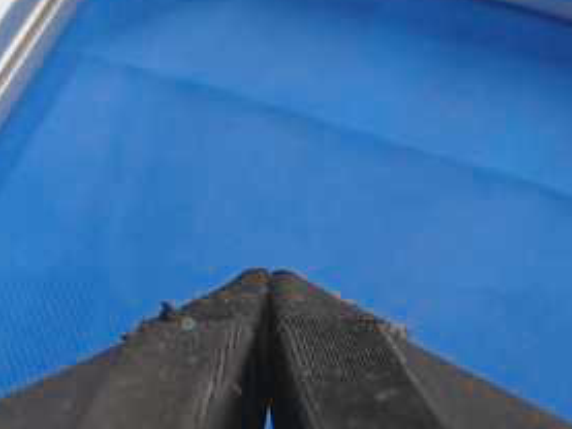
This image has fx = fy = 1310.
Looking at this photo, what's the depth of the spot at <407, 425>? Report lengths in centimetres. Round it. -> 9
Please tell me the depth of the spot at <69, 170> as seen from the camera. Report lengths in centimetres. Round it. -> 28
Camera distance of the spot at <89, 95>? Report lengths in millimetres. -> 295
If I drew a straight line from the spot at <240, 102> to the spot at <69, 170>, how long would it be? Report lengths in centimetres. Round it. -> 4
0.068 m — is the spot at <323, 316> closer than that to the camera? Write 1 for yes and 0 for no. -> 0
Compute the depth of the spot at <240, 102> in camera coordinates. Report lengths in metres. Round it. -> 0.30
